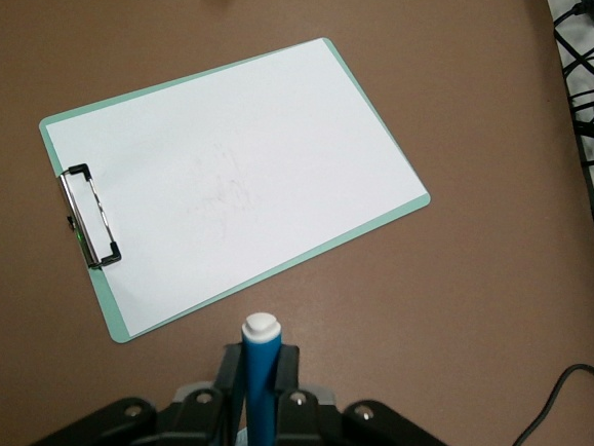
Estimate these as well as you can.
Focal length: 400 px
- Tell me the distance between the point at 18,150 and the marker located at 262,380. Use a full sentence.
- The distance of the point at 18,150 from the marker located at 262,380 is about 13.1 inches.
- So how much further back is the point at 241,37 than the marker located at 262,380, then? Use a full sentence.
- The point at 241,37 sits deeper in the scene than the marker located at 262,380, by 11.1 inches.
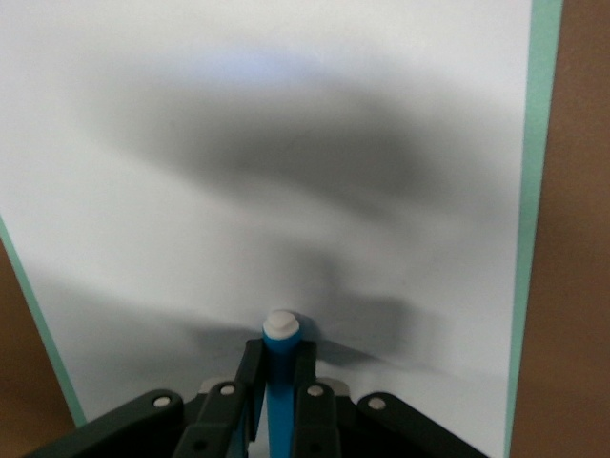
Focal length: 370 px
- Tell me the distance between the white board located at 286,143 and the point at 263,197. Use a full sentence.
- The distance of the white board located at 286,143 from the point at 263,197 is about 0.9 inches.
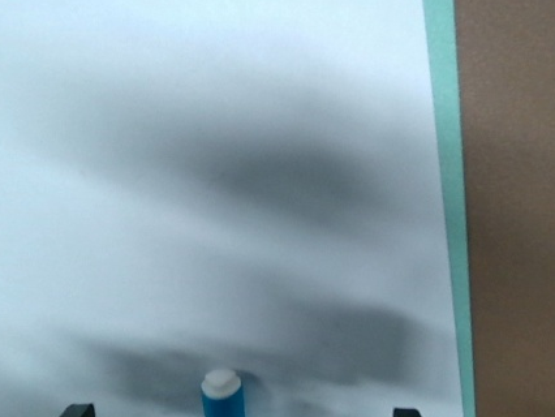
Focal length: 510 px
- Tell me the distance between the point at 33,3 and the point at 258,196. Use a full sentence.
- The distance of the point at 33,3 from the point at 258,196 is about 3.9 inches.
